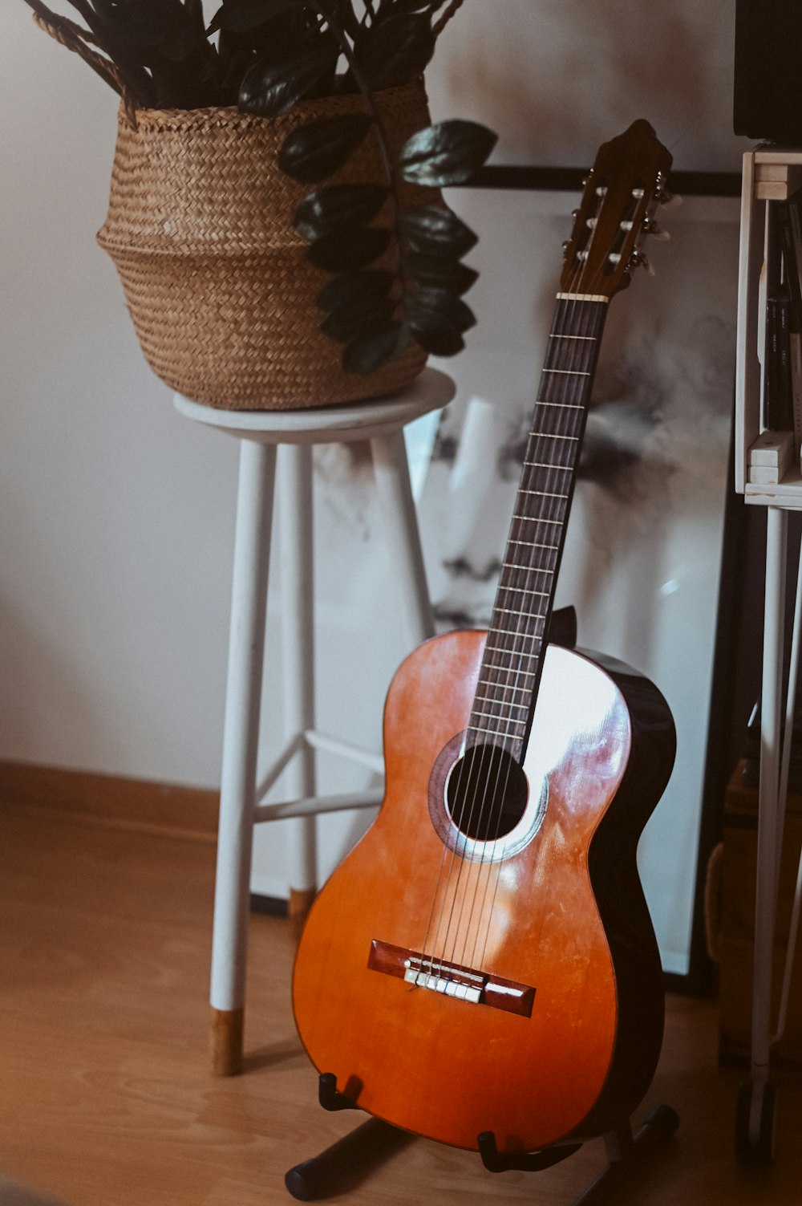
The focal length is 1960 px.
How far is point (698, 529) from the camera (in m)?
2.175
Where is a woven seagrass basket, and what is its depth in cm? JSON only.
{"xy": [237, 254], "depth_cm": 181.9}
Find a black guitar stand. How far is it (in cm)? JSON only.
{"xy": [390, 1141], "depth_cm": 201.1}
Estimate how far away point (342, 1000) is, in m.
1.913
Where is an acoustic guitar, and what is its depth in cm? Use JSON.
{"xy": [510, 815], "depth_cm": 188.7}
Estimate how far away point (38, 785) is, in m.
2.678
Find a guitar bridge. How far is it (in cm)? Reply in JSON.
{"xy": [451, 978], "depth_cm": 185.8}
